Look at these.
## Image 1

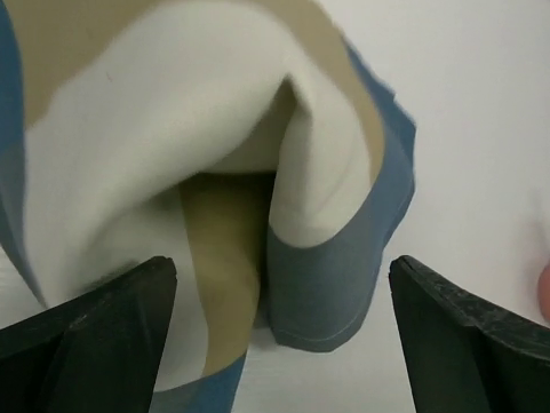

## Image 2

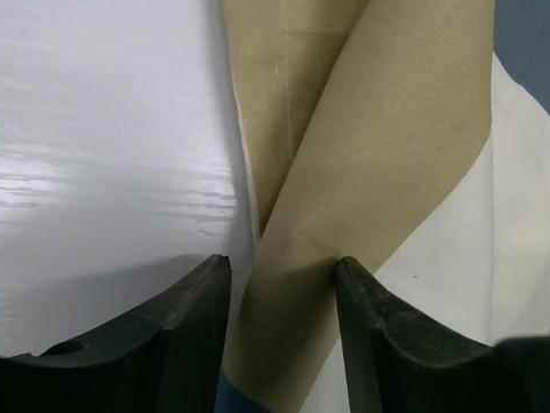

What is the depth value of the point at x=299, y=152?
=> 149 mm
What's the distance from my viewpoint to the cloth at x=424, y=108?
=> 146 mm
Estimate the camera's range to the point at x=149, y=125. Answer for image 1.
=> 122 mm
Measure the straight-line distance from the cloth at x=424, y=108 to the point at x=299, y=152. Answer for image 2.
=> 44 mm
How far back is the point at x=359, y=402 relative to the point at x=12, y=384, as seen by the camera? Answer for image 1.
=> 216 mm
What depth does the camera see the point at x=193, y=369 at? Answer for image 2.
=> 108 mm
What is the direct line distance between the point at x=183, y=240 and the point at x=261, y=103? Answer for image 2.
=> 54 mm
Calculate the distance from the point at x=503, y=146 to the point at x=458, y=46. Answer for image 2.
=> 84 mm
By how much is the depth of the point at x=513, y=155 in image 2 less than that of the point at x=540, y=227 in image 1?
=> 216 mm
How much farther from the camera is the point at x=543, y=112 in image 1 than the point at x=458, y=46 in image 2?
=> 324 mm
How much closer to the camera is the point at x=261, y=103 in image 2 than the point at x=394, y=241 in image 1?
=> 170 mm
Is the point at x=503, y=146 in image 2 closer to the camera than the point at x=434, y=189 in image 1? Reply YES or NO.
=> YES
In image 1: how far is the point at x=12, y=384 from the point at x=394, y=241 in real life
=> 286 mm
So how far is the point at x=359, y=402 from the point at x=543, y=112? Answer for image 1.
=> 377 mm
